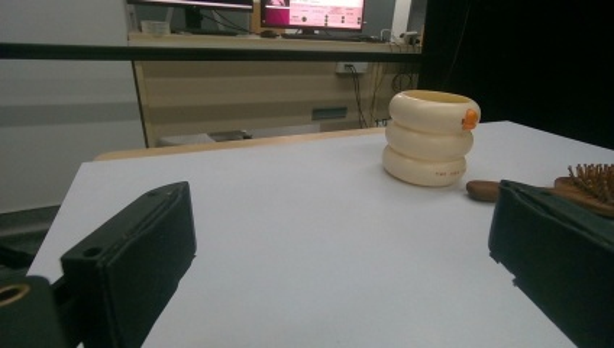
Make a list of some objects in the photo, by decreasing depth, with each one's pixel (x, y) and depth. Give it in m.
1. white power socket: [407, 38], 1.776 m
2. white power socket: [342, 67], 1.623 m
3. cream ribbed cup: [429, 135], 0.348 m
4. wooden hairbrush: [591, 187], 0.336 m

